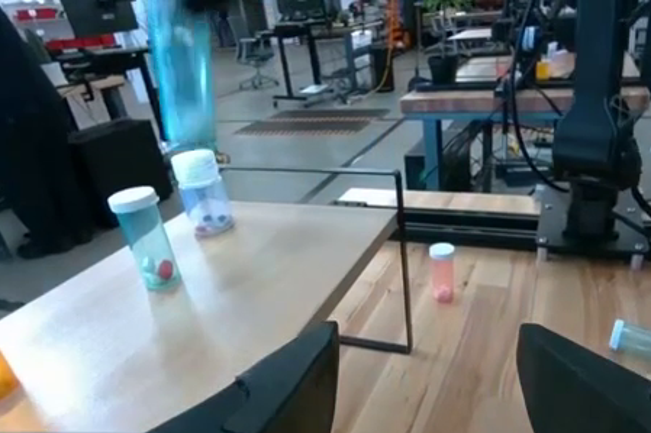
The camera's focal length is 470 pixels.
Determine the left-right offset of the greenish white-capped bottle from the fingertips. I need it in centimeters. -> Left by 16.2 centimeters.
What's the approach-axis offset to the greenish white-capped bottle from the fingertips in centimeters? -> 18.0 centimeters.
